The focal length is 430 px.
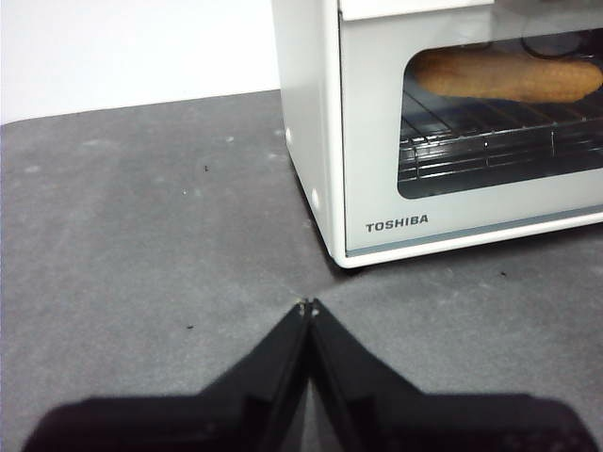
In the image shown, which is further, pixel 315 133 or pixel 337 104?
pixel 315 133

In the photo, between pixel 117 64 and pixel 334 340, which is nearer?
pixel 334 340

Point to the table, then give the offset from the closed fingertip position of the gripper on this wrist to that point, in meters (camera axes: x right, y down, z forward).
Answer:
(142, 236), offset (-0.145, -0.021, 0.248)

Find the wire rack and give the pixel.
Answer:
[490, 141]

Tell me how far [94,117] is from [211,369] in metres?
0.541

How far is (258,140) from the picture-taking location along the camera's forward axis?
0.532 m

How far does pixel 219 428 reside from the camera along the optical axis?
5.2cm

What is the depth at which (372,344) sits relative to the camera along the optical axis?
26.0 centimetres

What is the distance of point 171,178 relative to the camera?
0.461 m

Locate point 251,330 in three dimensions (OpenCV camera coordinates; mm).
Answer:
(-37, 67, 274)

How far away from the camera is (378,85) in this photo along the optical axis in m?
0.215

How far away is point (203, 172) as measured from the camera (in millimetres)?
469

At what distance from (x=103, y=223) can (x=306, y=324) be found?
0.342 m

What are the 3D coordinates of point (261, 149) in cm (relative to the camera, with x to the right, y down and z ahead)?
(-5.6, -9.2, 50.9)

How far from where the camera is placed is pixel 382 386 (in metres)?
0.080

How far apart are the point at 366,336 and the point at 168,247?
0.186 m

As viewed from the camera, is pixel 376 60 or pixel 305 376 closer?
pixel 305 376

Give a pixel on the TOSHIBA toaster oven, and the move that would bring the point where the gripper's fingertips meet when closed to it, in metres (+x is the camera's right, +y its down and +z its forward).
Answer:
(377, 169), offset (0.038, -0.062, 0.120)

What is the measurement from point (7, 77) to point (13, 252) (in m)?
0.413

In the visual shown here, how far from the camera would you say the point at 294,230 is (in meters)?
0.365
